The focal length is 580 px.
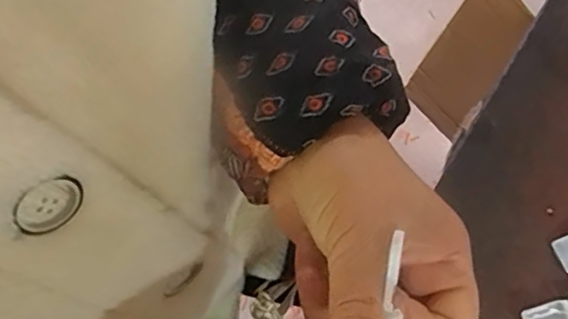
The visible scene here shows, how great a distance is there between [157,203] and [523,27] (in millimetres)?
792

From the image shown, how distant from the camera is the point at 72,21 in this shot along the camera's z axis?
21.2cm

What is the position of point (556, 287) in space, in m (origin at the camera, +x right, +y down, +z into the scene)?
(0.157, 0.074, 0.319)

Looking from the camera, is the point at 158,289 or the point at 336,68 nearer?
the point at 336,68

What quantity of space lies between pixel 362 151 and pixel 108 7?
0.376 feet

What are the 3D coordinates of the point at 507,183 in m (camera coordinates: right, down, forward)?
(0.137, 0.015, 0.338)

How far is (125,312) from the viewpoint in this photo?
0.891 feet

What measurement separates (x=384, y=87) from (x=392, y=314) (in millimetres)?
97

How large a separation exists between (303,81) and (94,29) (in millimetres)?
86

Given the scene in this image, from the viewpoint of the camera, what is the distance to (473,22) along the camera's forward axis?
894 millimetres

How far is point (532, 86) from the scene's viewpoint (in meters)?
0.349

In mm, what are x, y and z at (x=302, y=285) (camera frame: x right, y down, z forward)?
(9, 53, 251)

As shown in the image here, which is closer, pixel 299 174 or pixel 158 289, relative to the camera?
pixel 299 174

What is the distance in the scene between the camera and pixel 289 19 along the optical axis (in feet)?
0.891

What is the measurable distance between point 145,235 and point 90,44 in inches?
3.43

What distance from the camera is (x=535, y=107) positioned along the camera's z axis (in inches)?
13.62

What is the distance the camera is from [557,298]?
0.317 metres

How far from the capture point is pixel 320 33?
26.5 centimetres

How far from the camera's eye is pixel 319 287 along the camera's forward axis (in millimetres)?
244

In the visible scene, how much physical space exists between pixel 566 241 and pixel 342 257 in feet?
0.572
